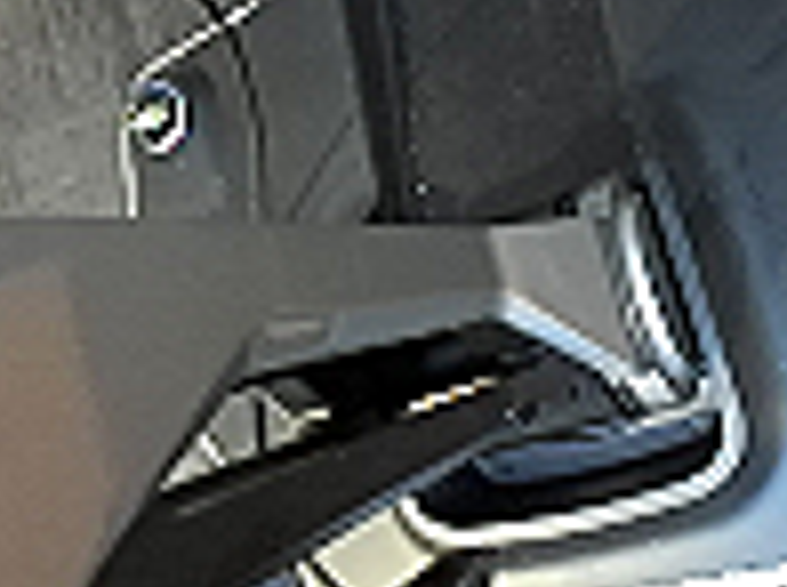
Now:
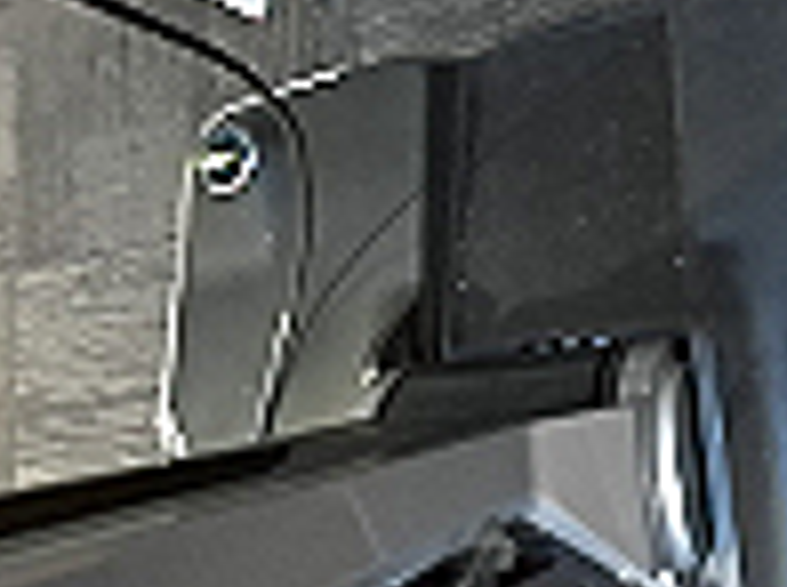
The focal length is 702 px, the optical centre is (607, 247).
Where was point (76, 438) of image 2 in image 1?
hidden
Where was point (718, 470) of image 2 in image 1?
[693, 286]
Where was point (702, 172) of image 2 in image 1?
[629, 19]
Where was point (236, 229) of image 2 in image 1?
[184, 181]
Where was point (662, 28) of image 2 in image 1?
out of view
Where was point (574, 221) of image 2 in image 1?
[515, 98]
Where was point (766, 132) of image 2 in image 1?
out of view
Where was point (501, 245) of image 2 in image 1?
[450, 138]
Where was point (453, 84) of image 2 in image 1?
out of view
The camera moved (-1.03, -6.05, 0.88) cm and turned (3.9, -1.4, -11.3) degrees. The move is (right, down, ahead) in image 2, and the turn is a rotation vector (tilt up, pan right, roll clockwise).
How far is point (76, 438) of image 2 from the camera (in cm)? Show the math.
Match in image 1: hidden, so can't triangulate
Depth by eye ≈ 92.2 cm
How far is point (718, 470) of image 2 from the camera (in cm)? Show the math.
Match in image 1: (693, 286)
Lens distortion: small
Without the rotation = (693, 286) rotated by (-3.9, 1.4, 11.3) degrees = (697, 352)
Shift in y = 352 - 470 = -118 px
Pixels from centre = 352 - 247 = 105 px
Depth = (focal length · move down - pixels from centre · move ahead) / shift = (702 · (-6.05) - 105 · 0.88) / (-118) = (-4247.1 - 92.4) / (-118) = -4339.5 / (-118) = 36.8 cm
